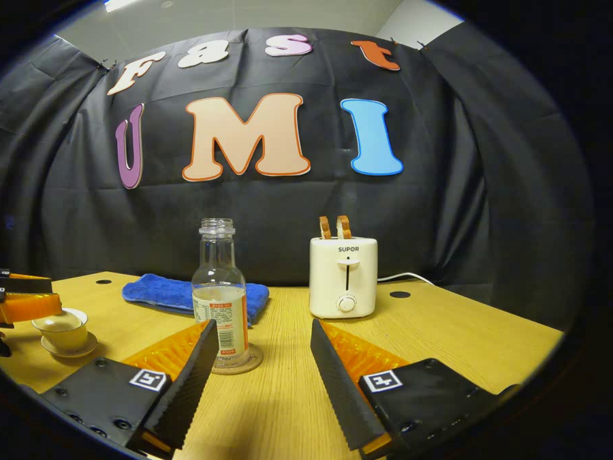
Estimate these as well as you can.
Compared with pixel [231, 338], pixel [389, 160] is farther from the lens by 390 mm.
Pixel [389, 160] and pixel [396, 296] sit about 429 mm from each other.
Of pixel [230, 323] and pixel [129, 106], the camera is farther from pixel [129, 106].
